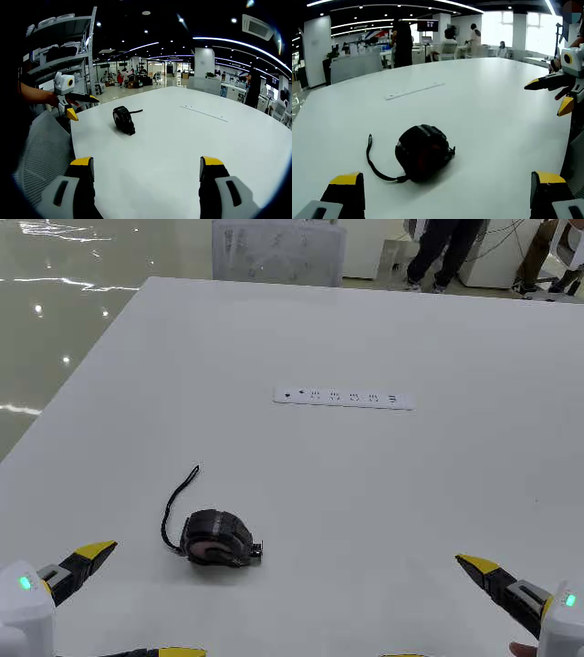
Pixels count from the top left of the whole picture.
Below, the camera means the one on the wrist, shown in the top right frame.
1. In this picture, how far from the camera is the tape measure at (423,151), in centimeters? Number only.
19.7
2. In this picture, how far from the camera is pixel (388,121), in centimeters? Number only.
39.8
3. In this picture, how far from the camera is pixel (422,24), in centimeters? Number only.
424.5
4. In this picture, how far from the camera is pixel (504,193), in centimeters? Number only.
18.6
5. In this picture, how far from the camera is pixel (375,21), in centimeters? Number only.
527.9
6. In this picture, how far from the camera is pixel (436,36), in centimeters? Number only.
603.1
